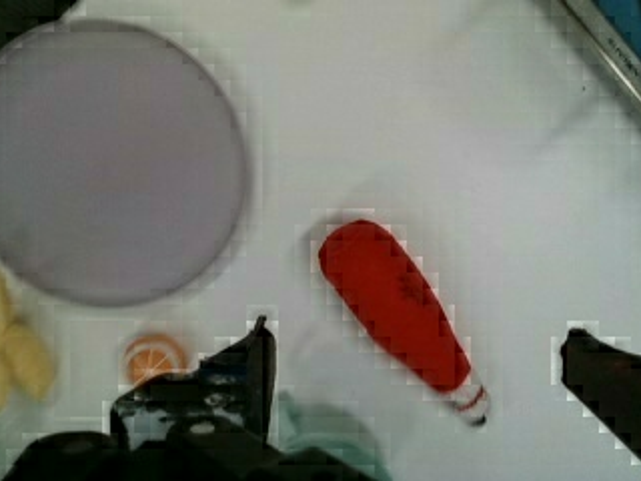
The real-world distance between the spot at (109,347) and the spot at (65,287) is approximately 0.065 m.
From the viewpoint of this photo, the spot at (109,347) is 0.540 m away.
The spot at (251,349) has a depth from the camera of 0.136 m.
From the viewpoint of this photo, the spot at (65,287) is 0.526 m away.
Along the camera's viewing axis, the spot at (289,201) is 0.541 m out.
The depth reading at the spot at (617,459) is 0.551 m.
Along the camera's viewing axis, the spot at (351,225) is 0.528 m out.
